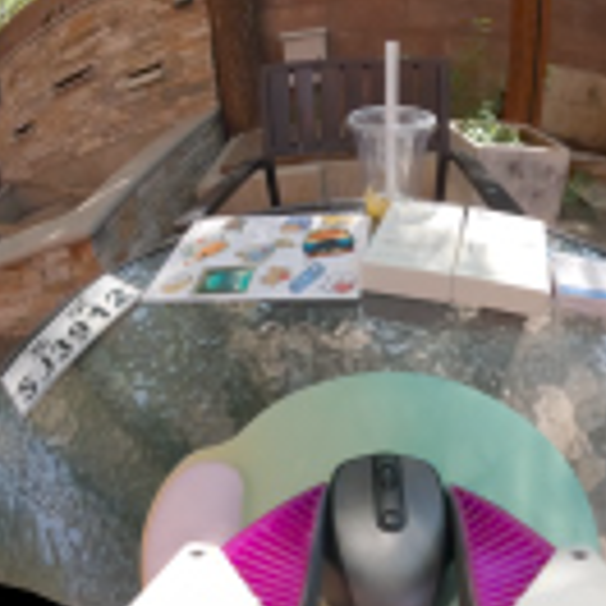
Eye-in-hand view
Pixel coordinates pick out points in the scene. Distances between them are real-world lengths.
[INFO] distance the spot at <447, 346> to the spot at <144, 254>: 34.4 cm
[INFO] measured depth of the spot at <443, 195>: 102.3 cm
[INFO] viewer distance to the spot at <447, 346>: 27.0 cm
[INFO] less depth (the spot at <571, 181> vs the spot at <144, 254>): the spot at <144, 254>
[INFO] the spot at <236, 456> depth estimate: 22.3 cm
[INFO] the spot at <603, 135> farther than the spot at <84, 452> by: 227.0 cm
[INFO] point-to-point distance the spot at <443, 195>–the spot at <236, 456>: 98.0 cm
